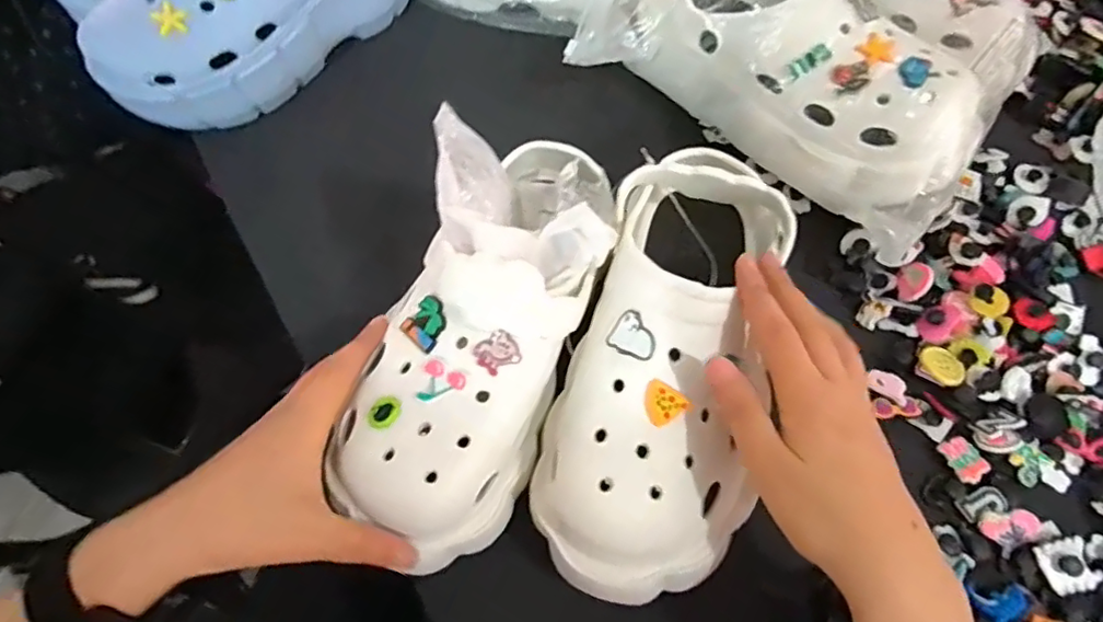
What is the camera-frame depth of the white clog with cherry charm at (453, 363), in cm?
34.8
